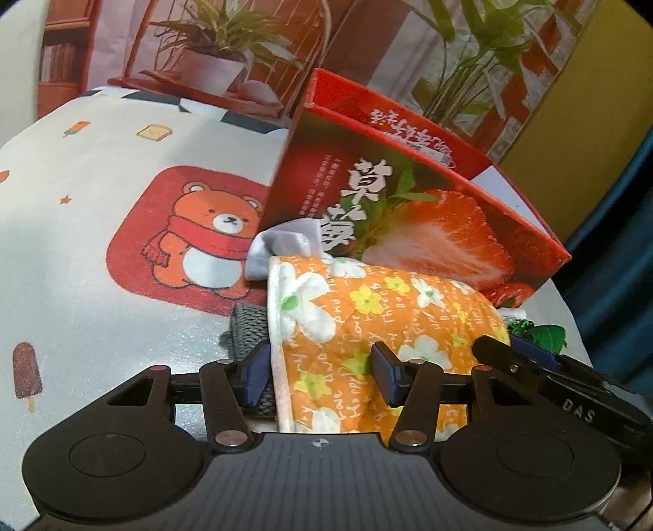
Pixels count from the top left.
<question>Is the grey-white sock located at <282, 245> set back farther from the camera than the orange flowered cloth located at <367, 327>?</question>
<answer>yes</answer>
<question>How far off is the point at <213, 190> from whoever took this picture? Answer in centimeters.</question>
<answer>approximately 27.7 cm</answer>
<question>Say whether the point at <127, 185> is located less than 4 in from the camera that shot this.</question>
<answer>no</answer>
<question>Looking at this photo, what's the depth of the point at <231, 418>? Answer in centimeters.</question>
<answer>approximately 6.6 cm</answer>
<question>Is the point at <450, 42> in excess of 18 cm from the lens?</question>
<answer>yes</answer>
